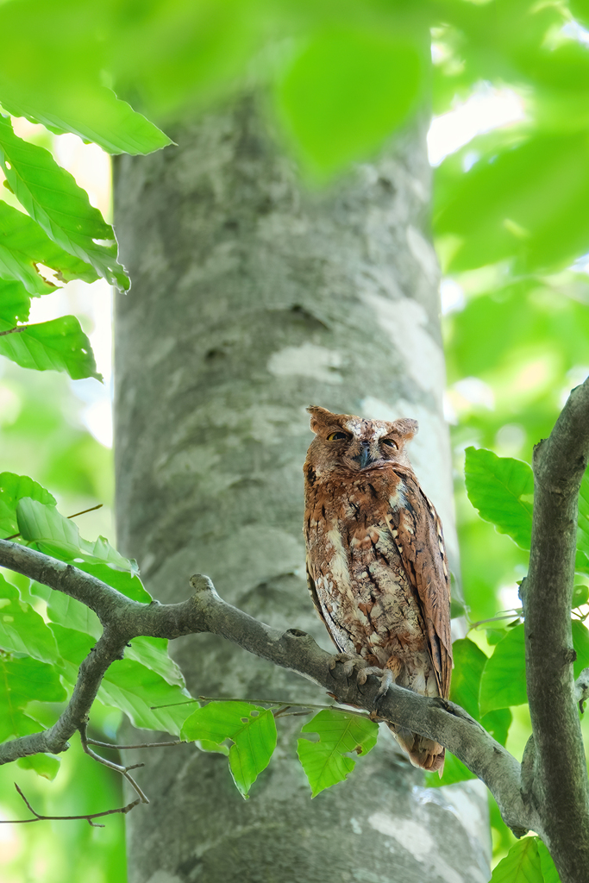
The depth of the surface at (391,197) is 38.0 inches.
The depth of the thin twig at (279,703) is 23.8 inches.
The depth of the owl at (378,560) is 30.1 inches.
The depth of the surface at (159,413) is 33.4 inches.
The depth of the surface at (292,83) is 14.9 inches.
The depth of the surface at (544,477) is 20.9 inches.
